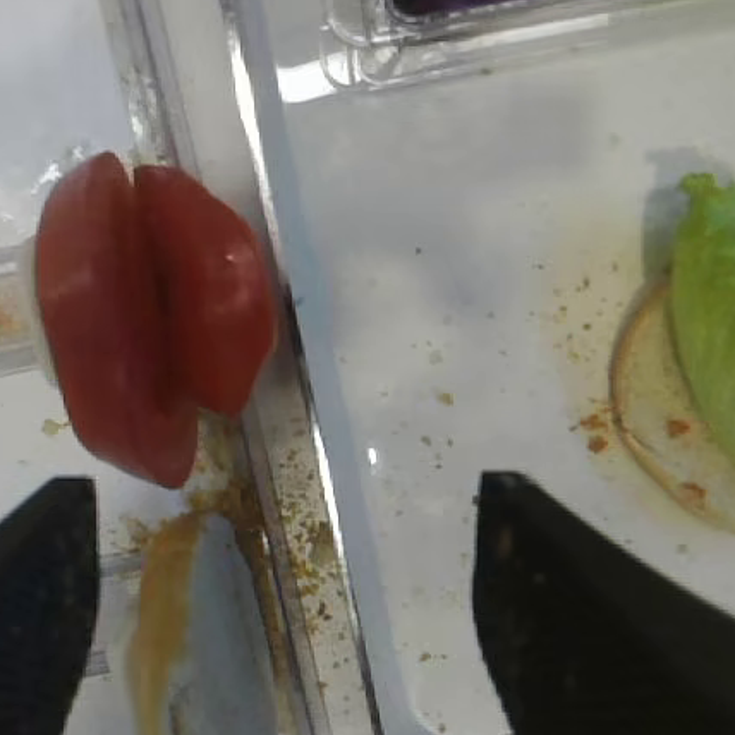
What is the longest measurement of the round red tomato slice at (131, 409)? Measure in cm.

7.3 cm.

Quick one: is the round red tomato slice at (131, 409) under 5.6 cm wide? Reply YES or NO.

YES.

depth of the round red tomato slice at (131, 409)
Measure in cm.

18.4 cm.

